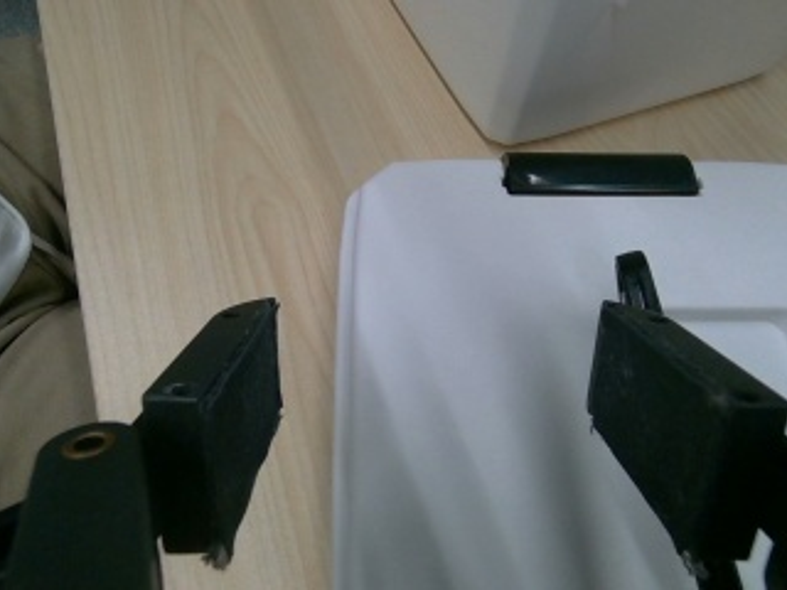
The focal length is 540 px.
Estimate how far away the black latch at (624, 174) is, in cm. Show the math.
Physical span: about 6.6 cm
Edges: (505, 174), (694, 174)
Span in pixels = 694 - 505 = 189 px
Distance from the camera = focal length * physical span / span in pixels = 540 * 6.6 / 189 = 18.9 cm
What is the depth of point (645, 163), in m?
0.184
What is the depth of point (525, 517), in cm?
13.7
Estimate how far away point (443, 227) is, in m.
0.173
